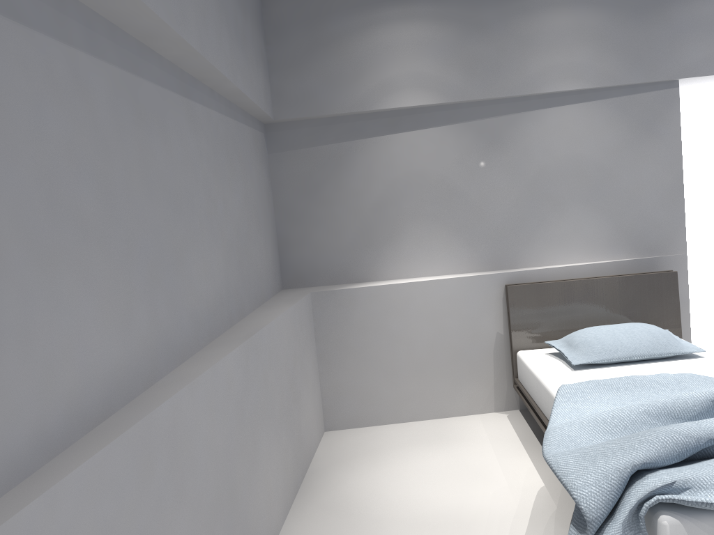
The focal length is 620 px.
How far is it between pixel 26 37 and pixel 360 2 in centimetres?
282

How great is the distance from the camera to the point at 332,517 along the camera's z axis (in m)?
2.82

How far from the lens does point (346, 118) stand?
13.2 ft

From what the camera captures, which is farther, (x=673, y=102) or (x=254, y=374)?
(x=673, y=102)

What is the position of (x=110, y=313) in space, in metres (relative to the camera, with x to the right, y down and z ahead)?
(-0.66, 0.12, 1.67)

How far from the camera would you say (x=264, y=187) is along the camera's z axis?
3861mm

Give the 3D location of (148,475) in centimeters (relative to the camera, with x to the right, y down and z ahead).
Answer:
(-53, 53, 158)

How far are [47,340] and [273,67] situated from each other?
292cm

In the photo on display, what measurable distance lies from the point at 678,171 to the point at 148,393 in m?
3.53

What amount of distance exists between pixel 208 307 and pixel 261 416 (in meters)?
0.51

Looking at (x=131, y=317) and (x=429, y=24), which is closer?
(x=131, y=317)

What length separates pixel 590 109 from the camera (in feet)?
12.9

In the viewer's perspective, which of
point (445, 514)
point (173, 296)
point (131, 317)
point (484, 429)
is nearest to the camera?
point (131, 317)

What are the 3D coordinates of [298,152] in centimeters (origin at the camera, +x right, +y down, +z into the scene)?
(-38, -76, 406)

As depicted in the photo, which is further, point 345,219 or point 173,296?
point 345,219

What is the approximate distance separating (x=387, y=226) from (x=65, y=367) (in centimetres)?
283

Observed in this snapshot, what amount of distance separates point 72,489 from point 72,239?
0.59 metres

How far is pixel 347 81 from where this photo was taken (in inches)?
154

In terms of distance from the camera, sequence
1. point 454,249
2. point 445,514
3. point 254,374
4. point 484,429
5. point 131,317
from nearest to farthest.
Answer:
point 131,317, point 254,374, point 445,514, point 484,429, point 454,249

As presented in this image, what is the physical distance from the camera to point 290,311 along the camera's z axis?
3280 millimetres

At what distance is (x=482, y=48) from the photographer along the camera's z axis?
386 cm

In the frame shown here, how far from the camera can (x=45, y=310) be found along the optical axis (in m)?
1.37

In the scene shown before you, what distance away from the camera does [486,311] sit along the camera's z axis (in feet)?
12.9
